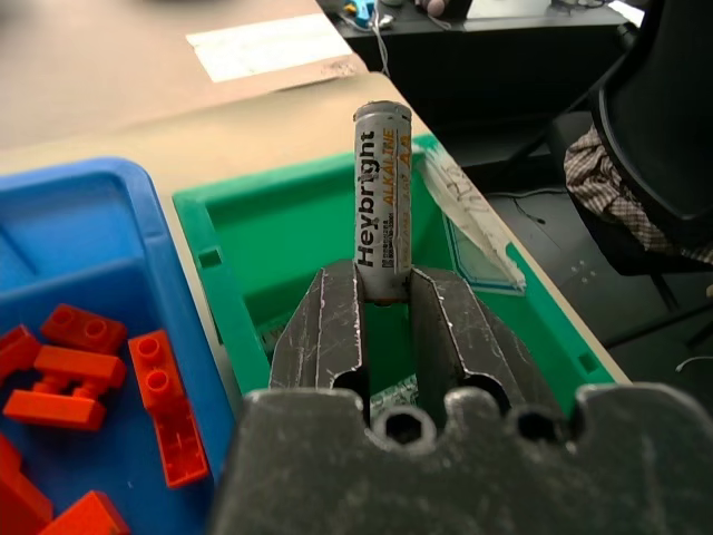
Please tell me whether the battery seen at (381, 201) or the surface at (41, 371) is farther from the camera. the surface at (41, 371)
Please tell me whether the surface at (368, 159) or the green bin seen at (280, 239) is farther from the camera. the green bin seen at (280, 239)
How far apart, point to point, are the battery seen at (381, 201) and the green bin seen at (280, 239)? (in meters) 0.102m
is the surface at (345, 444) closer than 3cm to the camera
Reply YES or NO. NO
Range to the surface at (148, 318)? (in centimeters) 22.0cm
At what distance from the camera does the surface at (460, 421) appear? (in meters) 0.058m
